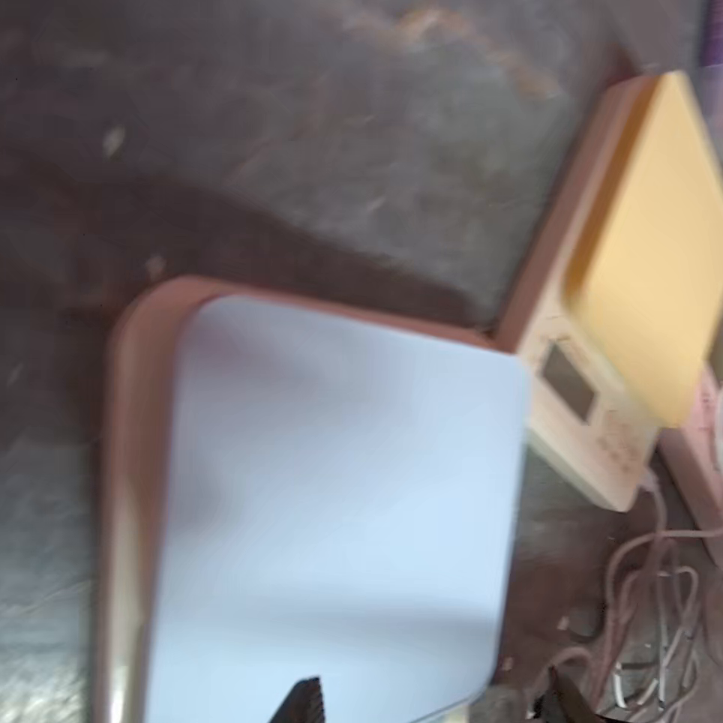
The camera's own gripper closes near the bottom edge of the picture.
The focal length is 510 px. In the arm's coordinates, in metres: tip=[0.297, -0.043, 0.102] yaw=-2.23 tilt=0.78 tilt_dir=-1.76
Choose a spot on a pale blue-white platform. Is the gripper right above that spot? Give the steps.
Pale blue-white platform: pixel (340, 515)
Where the gripper would land: (293, 588)
Gap right in the image ≈ 0.016 m
Gap up in the image ≈ 0.016 m
Image right, in the arm's axes = (cos(yaw), sin(yaw)) = (cos(-2.23), sin(-2.23)) = (-0.612, -0.790)
Image up, in the arm's axes = (-sin(yaw), cos(yaw)) = (0.790, -0.612)
Move = gap right · image right + gap up · image up = 0.016 · (-0.612, -0.790) + 0.016 · (0.790, -0.612) = (0.003, -0.022) m
New position = tip + move = (0.297, -0.043) + (0.003, -0.022) = (0.300, -0.065) m
Length of the move = √(0.003² + (-0.022)²) = 0.022 m
Lined up (within 0.02 m)? 0.022 ≥ 0.02, so no
